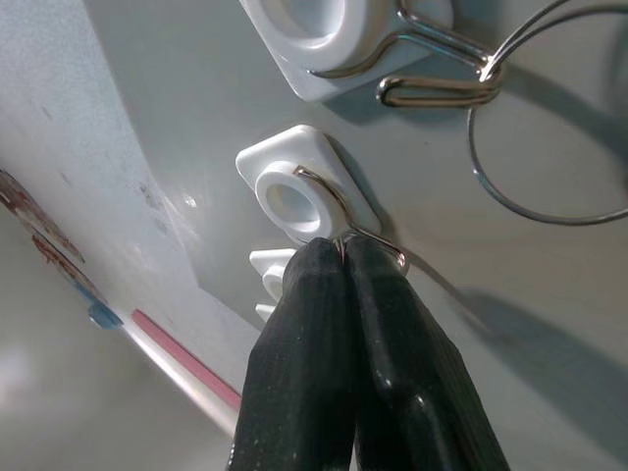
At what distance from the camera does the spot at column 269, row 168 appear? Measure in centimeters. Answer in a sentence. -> The depth of the spot at column 269, row 168 is 12.0 centimeters.
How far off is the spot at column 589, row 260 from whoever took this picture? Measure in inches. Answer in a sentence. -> In this image, the depth of the spot at column 589, row 260 is roughly 3.2 inches.
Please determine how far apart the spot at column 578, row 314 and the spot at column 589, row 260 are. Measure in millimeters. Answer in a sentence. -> Measured point to point, the spot at column 578, row 314 and the spot at column 589, row 260 are 21 millimeters apart.
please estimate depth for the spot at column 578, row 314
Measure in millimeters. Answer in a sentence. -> Seen from the camera, the spot at column 578, row 314 lies at a depth of 94 millimeters.
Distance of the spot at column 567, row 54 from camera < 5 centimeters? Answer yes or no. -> No
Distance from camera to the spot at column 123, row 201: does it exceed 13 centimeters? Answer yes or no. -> Yes
